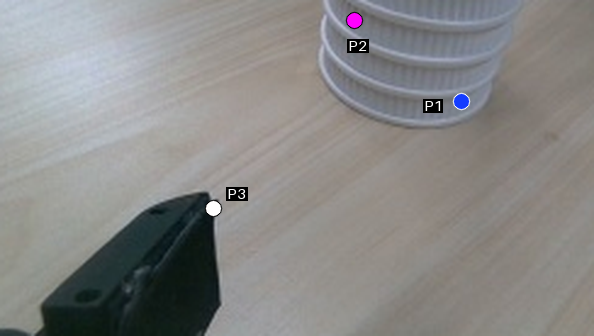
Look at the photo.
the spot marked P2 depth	19.6 cm.
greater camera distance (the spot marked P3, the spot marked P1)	The spot marked P1.
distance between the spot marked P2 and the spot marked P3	12.0 cm.
